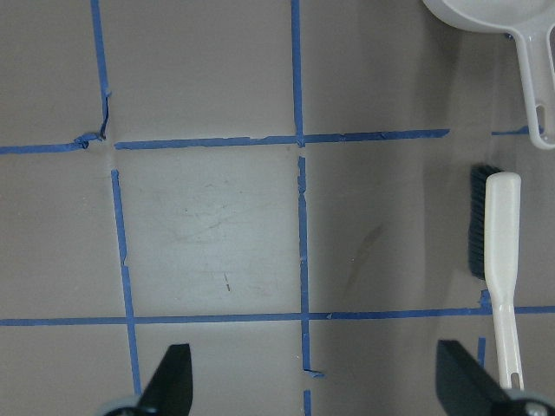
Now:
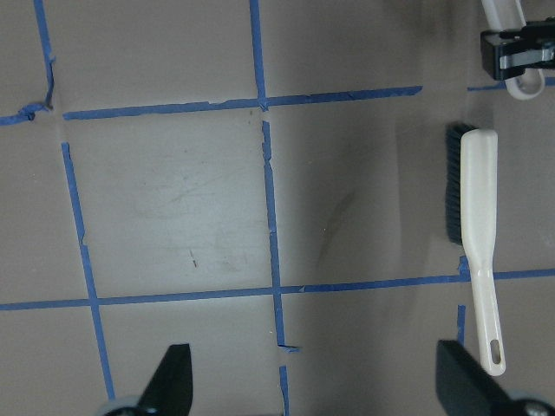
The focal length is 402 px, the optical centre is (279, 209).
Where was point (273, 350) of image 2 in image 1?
[298, 374]
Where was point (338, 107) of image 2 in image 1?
[370, 146]
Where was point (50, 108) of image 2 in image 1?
[103, 138]
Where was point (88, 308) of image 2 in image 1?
[125, 326]
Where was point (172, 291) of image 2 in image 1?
[205, 313]
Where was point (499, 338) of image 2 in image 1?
[519, 371]
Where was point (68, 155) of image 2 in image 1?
[116, 181]
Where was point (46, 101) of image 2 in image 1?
[100, 132]
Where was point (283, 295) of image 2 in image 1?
[310, 321]
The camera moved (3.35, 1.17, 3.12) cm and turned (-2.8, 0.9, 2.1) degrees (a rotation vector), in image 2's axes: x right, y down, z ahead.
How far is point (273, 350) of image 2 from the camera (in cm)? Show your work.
Same point in image 1: (298, 374)
Lens distortion: small
Corrected for the turn = (298, 374) rotated by (2.8, -0.9, -2.1) degrees = (297, 351)
Disparity in x = 297 - 273 = 24 px
Pixels from centre = 297 - 279 = 18 px
Depth = (focal length · move right - pixels from centre · move ahead) / disparity = (402 · 3.35 - 18 · 3.12) / 24 = (1346.7 - 56.16) / 24 = 1290.54 / 24 = 53.8 cm
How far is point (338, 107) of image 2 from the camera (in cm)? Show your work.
Same point in image 1: (370, 146)
Lens distortion: small
Corrected for the turn = (370, 146) rotated by (2.8, -0.9, -2.1) degrees = (361, 123)
Disparity in x = 361 - 338 = 23 px
Pixels from centre = 361 - 279 = 82 px
Depth = (focal length · move right - pixels from centre · move ahead) / disparity = (402 · 3.35 - 82 · 3.12) / 23 = (1346.7 - 255.84) / 23 = 1090.86 / 23 = 47.4 cm
